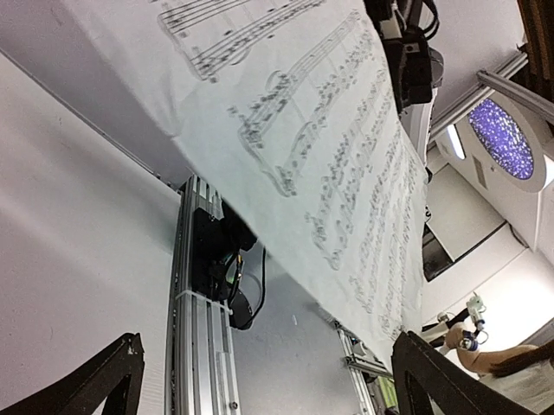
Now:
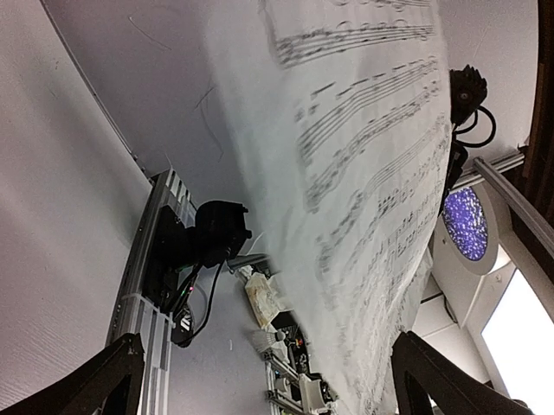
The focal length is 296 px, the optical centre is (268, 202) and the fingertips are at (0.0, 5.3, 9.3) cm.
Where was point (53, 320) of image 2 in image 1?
[114, 330]
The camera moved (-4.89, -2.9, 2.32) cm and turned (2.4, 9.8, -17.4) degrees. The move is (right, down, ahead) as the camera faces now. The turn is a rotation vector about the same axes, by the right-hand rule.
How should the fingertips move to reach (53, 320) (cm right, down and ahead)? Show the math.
In image 1: (114, 330)
Lens distortion: too large to triangulate
Estimated depth ≈ 23.0 cm
Right of the camera ≈ -22.1 cm
Down from the camera ≈ 12.1 cm
Offset = (right, down, depth) - fingertips = (-22.1, 12.1, 23.0) - (0.0, 5.3, 9.3) = (-22.1, 6.8, 13.7) cm
Is that point where the fingertips would close? no
